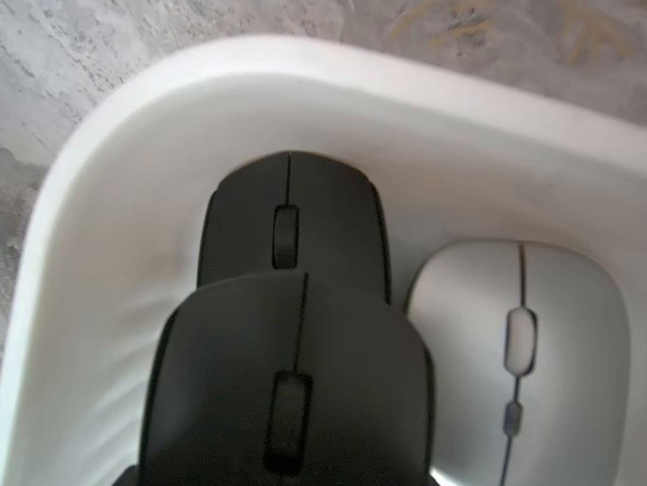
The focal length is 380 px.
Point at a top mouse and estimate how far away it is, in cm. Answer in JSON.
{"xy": [295, 209], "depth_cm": 10.6}
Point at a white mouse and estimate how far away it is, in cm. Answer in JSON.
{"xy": [541, 436], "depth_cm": 9.6}
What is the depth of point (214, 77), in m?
0.07
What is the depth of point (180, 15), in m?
0.13
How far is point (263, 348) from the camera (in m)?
0.07
